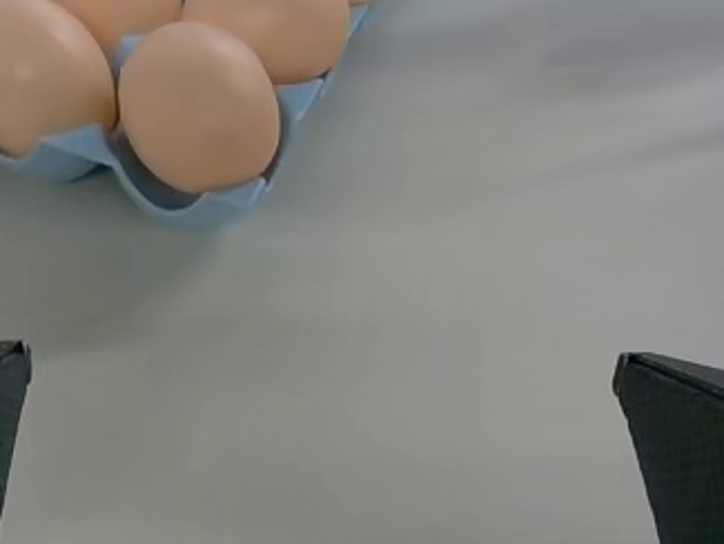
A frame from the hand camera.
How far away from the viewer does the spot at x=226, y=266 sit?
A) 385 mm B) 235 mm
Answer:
B) 235 mm
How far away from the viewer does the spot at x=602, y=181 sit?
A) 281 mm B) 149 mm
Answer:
A) 281 mm
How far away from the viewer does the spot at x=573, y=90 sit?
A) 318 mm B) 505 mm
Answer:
A) 318 mm
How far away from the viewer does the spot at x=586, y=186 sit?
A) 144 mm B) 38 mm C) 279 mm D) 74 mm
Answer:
C) 279 mm
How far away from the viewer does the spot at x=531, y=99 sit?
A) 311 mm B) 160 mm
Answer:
A) 311 mm
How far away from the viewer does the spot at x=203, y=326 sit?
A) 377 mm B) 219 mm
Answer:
B) 219 mm
